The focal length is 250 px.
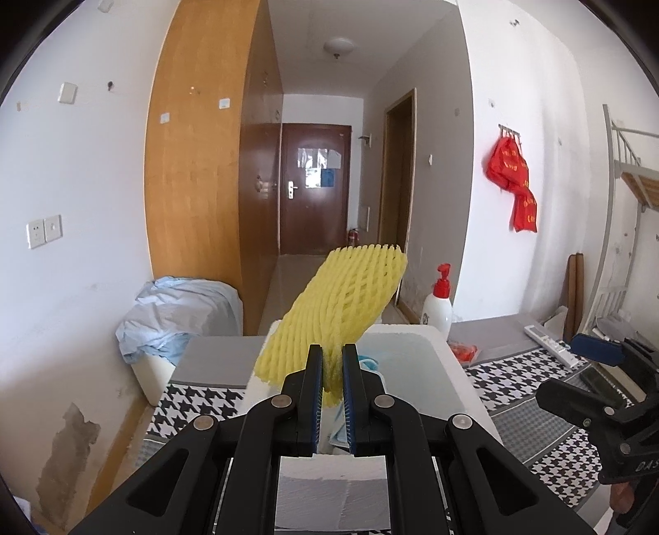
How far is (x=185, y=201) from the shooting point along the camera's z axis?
114.7cm

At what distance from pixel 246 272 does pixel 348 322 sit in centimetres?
143.2

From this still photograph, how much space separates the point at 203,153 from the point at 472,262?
164.9 centimetres

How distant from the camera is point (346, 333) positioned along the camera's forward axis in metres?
0.126

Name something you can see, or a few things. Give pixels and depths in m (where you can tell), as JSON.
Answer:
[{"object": "yellow foam net sleeve", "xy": [337, 312]}, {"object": "white foam box", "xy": [412, 333], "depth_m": 0.254}]

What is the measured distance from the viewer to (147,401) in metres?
1.029

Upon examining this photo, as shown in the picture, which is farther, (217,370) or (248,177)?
(248,177)

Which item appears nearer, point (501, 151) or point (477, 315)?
point (501, 151)

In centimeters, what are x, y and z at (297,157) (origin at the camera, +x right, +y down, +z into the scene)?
(-50.2, -190.3, 335.4)

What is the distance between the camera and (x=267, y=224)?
2373 mm

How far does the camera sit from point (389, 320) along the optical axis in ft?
6.876

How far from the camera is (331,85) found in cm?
266.5

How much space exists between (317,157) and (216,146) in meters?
2.646

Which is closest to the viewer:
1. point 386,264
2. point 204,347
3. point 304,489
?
point 304,489

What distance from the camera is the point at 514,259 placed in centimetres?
141.2

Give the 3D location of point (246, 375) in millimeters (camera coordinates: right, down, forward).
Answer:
(-147, 154, 403)

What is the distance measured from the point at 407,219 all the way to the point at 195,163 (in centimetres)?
172.6

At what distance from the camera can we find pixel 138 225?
106.1 centimetres
